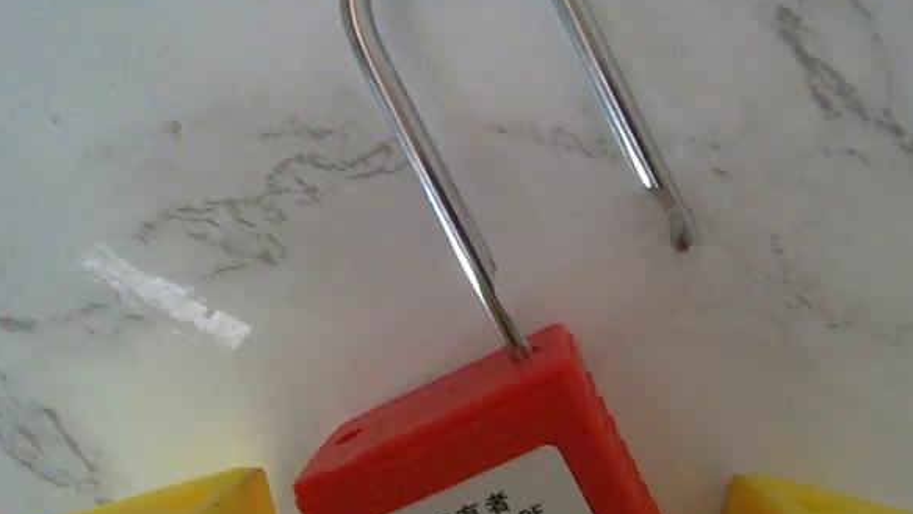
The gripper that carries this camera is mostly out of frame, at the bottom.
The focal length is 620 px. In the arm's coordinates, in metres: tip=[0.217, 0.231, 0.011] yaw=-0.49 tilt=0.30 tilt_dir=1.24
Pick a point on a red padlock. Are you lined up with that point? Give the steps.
Red padlock: at (464, 463)
Where the gripper would land: (498, 501)
Error right in the image ≈ -0.003 m
Error up in the image ≈ 0.016 m
Image right, in the arm's axes = (cos(yaw), sin(yaw)) = (cos(-0.49), sin(-0.49)) = (0.882, -0.471)
Image up, in the arm's axes = (-sin(yaw), cos(yaw)) = (0.471, 0.882)
Move = error right × image right + error up × image up = -0.003 × (0.882, -0.471) + 0.016 × (0.471, 0.882) = (0.005, 0.016) m
Target = tip + move = (0.217, 0.231) + (0.005, 0.016) = (0.222, 0.247) m
Distance to move = √(0.005² + 0.016²) = 0.017 m
Lined up (within 0.02 m)? 0.017 < 0.02, so yes
